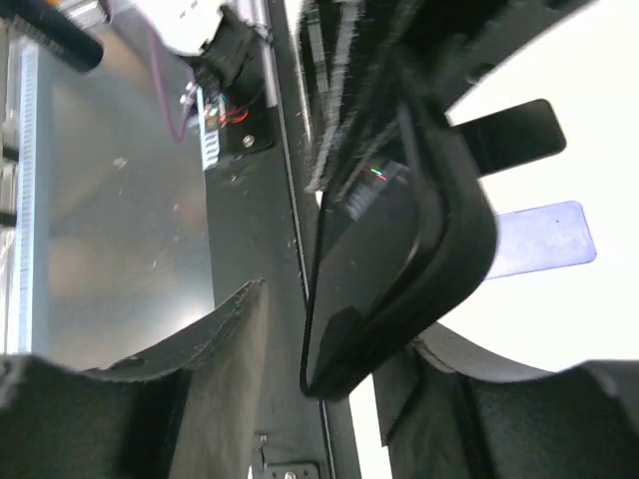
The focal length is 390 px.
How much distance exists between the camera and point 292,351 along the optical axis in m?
0.48

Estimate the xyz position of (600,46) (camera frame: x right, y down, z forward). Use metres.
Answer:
(0.322, -0.226, 0.444)

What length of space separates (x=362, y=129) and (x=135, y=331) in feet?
1.67

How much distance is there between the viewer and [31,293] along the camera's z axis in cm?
61.9

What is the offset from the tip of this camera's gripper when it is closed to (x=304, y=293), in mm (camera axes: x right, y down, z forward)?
(-20, 47, 342)

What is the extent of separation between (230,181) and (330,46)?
0.41 m

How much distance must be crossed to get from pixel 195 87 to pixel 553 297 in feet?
1.83

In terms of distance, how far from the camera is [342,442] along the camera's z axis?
44.2 cm

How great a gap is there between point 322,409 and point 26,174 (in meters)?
0.64

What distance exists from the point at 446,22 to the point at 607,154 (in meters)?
0.39

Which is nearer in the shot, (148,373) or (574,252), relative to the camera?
(148,373)

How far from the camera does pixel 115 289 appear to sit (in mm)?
572

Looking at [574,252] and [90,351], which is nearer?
[574,252]

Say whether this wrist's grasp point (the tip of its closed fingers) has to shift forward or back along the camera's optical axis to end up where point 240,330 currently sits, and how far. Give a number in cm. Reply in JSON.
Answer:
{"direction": "back", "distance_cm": 5.2}

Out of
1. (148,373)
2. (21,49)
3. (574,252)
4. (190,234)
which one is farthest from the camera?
(21,49)

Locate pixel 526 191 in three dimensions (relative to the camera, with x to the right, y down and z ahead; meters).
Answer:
(0.233, -0.058, 0.437)

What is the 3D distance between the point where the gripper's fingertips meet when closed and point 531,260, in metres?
0.36

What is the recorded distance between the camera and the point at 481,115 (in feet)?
1.53

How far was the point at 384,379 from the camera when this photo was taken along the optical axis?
0.11 meters

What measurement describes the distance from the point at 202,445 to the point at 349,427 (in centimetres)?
41.7

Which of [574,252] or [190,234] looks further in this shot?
[190,234]

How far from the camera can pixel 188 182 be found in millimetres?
569

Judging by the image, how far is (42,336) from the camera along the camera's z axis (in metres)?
0.59

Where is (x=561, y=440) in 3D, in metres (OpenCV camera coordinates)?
(0.023, 0.019, 0.037)

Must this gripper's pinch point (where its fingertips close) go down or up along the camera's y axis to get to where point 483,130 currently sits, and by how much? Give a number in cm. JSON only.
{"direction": "up", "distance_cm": 15.0}

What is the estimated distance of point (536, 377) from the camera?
4.1 cm

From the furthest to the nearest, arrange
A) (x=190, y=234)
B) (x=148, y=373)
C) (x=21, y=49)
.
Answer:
(x=21, y=49) → (x=190, y=234) → (x=148, y=373)
